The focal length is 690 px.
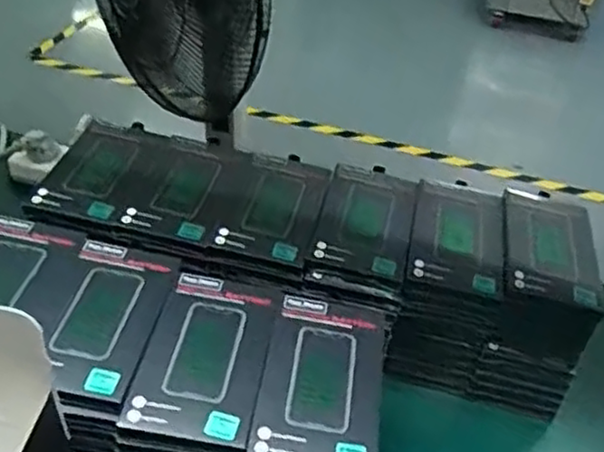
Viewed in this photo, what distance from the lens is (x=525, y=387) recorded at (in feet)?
1.904

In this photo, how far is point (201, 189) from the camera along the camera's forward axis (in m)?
0.595

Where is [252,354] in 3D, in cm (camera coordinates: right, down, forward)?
(-3.3, 8.6, 46.4)

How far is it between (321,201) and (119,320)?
19.8cm

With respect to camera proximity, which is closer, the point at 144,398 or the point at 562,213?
the point at 144,398

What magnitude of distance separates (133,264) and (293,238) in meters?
0.126

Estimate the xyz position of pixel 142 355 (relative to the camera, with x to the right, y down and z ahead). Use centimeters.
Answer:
(-10.5, 8.6, 46.0)

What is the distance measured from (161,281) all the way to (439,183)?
10.54 inches

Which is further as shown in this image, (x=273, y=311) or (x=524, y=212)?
(x=524, y=212)

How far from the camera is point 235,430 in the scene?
42.0 centimetres

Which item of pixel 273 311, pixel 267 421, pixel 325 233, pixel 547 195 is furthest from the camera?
pixel 547 195

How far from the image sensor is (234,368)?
45.4 centimetres

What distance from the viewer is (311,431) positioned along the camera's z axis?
0.420 meters

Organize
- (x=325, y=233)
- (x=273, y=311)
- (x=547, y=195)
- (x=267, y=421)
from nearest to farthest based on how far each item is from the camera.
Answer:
(x=267, y=421) < (x=273, y=311) < (x=325, y=233) < (x=547, y=195)

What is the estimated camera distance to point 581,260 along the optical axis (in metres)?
0.559

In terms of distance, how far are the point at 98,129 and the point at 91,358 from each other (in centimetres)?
29.1

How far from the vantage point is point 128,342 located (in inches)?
18.46

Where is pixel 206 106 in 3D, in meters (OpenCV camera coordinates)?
(-0.157, -0.197, 1.141)

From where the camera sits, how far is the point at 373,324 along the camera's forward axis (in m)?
0.492

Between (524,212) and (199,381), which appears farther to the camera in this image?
(524,212)

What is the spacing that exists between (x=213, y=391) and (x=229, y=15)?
29.72 inches

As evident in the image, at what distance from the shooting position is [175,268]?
0.529 m

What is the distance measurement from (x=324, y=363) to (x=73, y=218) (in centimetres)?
24.9
